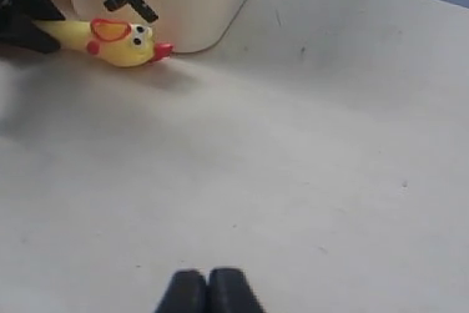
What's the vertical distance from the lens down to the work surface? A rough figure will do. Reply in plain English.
The camera is at 35 cm.
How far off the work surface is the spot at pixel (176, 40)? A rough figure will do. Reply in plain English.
Its height is 2 cm.
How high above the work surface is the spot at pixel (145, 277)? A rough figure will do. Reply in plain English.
It's 0 cm up.
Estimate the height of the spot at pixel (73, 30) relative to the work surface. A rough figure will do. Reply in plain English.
It's 4 cm up.
